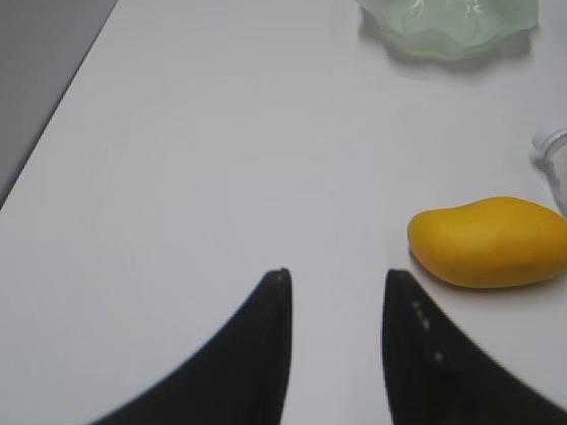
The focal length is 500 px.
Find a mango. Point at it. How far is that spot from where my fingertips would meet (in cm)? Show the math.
Where the fingertips would meet: pixel (336, 320), depth ≈ 12.0 cm
Mango: pixel (498, 241), depth ≈ 34.5 cm
Ahead = object depth - fingertip depth = 34.5 - 12.0 = 22.5 cm
Right of the fingertips ≈ 11.6 cm
Down from the fingertips ≈ 1.2 cm
Total distance = sqrt(ahead^2 + right^2 + down^2) = sqrt(22.5^2 + 11.6^2 + 1.2^2) = 25.3 cm
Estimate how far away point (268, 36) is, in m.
0.602
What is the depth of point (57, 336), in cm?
36.1
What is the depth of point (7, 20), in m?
0.457
